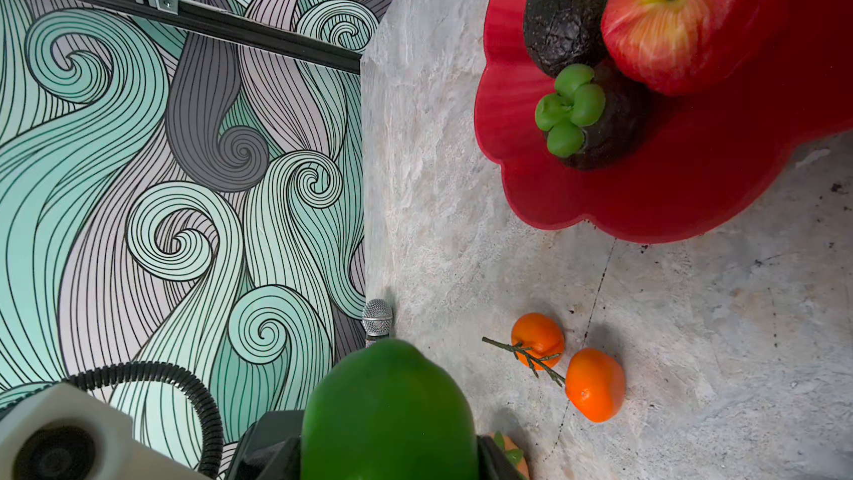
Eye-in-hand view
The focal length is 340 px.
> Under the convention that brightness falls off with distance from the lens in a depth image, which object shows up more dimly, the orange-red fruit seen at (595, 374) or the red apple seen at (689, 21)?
the orange-red fruit
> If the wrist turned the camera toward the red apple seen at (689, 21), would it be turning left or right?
right
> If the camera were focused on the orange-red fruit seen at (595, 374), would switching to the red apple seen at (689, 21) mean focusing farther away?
no
